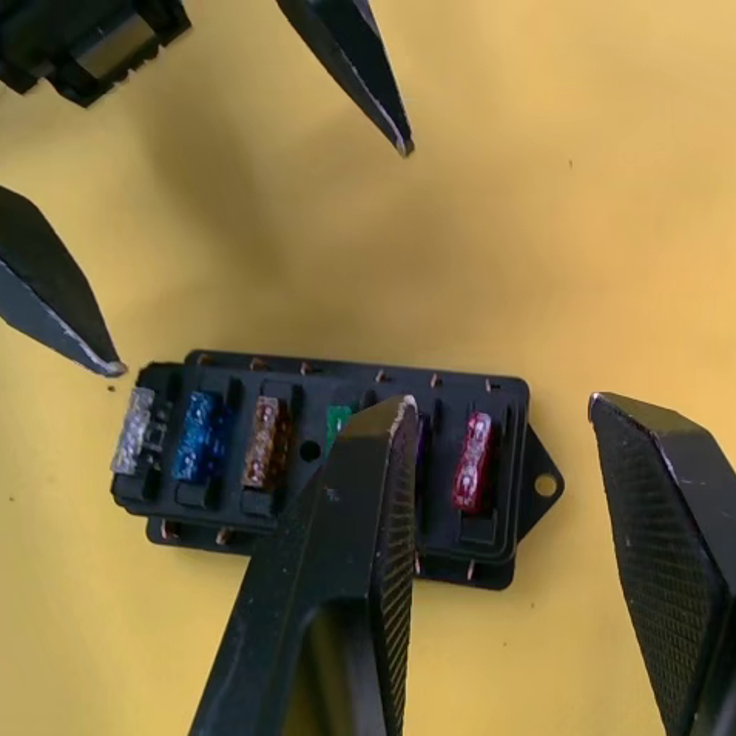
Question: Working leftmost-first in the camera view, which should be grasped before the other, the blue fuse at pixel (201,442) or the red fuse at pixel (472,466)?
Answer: The blue fuse.

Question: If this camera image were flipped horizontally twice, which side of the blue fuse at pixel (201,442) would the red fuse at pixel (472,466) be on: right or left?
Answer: Right.

